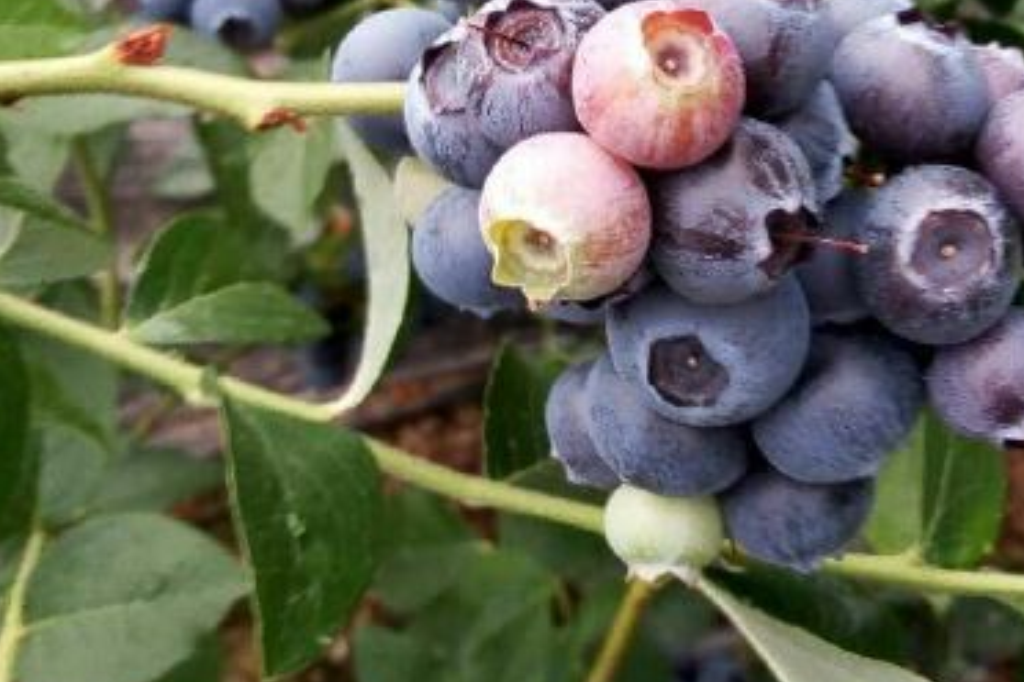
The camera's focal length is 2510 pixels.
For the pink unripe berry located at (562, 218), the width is 14 millimeters.
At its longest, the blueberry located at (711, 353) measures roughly 16 millimeters.
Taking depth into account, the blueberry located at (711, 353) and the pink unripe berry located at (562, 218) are 20 millimeters apart.
